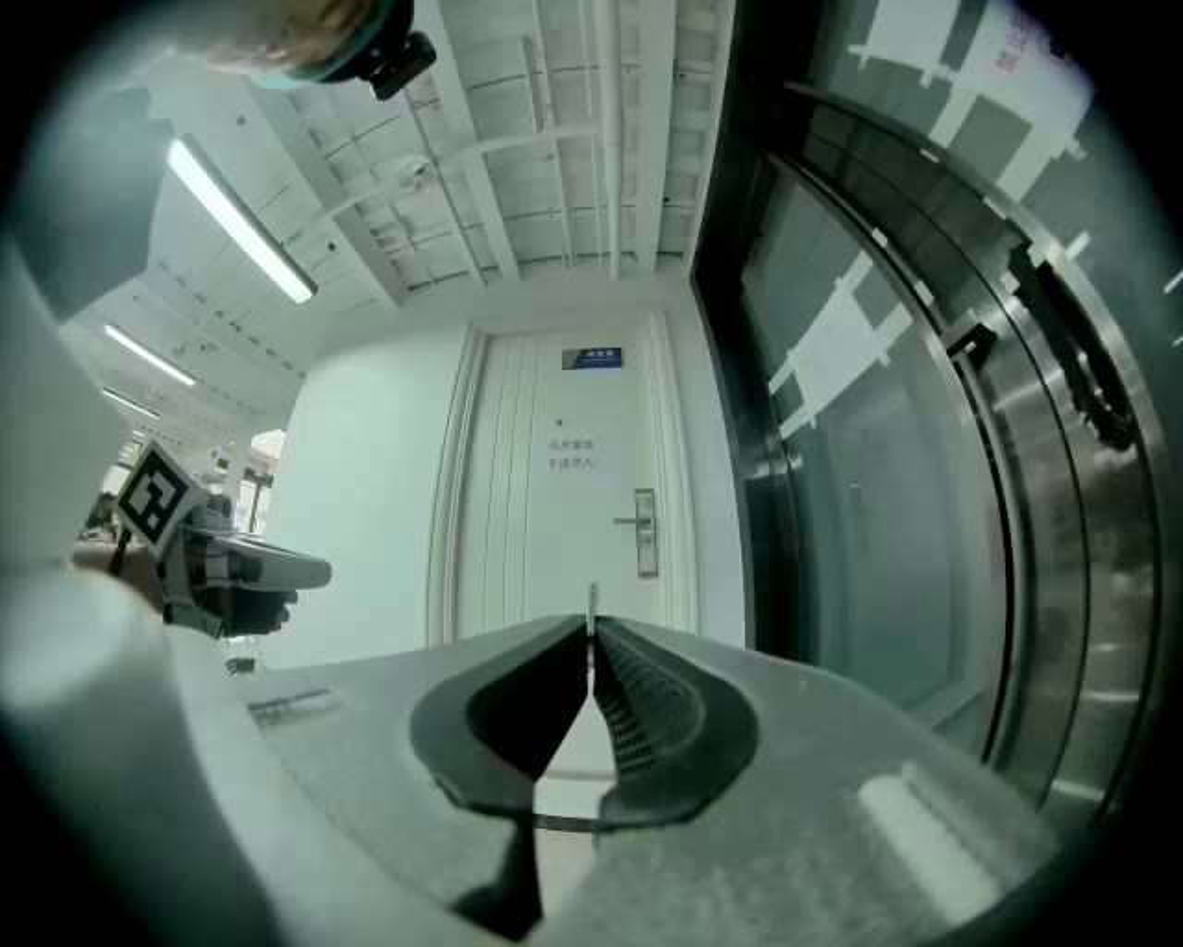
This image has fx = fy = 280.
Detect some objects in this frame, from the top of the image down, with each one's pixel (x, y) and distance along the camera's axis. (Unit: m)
blue door sign: [594, 357], 1.300 m
white door: [564, 433], 1.194 m
white paper sign: [585, 457], 1.153 m

